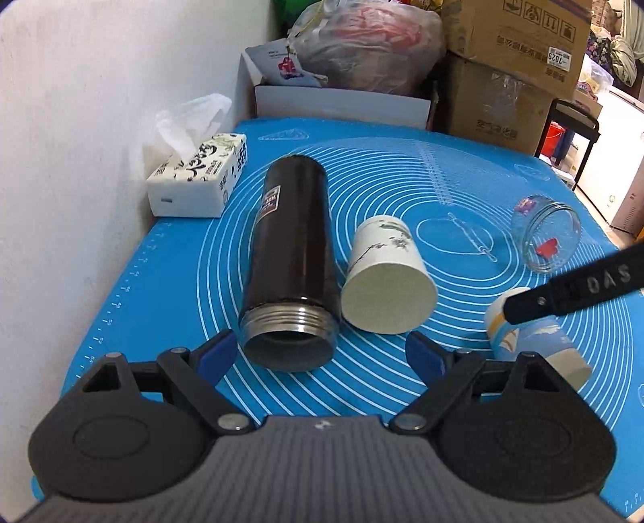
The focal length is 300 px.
The camera sees the spot at (150, 336) at a depth of 21.1 centimeters.
From the spot at (369, 130) to the spot at (334, 30) it is 26.2 centimeters.
Seen from the camera, of the spot at (399, 343) and the spot at (409, 23) the further one is the spot at (409, 23).
The distance from the camera to the spot at (369, 130) comes out to 53.3 centimeters.
